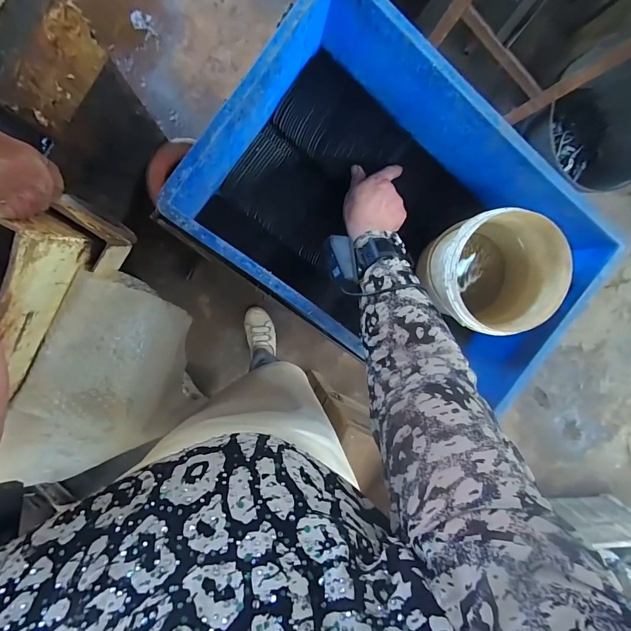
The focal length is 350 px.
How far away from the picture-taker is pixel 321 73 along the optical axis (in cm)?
54.2

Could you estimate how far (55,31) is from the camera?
45.6cm

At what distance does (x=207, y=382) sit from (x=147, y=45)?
3.431 feet

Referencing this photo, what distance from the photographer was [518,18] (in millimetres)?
978

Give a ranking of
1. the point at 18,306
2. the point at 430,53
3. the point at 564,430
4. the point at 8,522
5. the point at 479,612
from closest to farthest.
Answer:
the point at 479,612, the point at 8,522, the point at 18,306, the point at 430,53, the point at 564,430

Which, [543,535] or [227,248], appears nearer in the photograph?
[543,535]

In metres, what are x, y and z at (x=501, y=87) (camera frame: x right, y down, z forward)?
(0.613, -0.753, 1.212)

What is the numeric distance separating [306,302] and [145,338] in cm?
25.5

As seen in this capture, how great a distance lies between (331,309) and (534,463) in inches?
63.43

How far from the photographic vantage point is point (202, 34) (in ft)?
3.508

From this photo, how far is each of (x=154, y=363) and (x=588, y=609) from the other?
53.2cm

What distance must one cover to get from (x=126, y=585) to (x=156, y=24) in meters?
1.382

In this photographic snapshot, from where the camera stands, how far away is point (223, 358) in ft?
3.973

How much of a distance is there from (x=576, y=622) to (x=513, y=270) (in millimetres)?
496

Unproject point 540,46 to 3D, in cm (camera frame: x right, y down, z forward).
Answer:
(77.1, -92.3, 126.8)

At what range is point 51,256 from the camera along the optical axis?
34.7 centimetres

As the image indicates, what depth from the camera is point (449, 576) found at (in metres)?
0.153

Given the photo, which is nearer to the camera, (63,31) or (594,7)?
(63,31)

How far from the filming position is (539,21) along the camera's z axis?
1.254m

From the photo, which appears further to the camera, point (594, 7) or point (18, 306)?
point (594, 7)

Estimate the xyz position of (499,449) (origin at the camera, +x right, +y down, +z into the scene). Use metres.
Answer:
(0.111, 0.082, 0.217)

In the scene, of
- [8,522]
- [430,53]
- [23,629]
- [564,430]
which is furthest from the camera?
[564,430]

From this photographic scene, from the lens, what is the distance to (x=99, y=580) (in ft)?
0.547
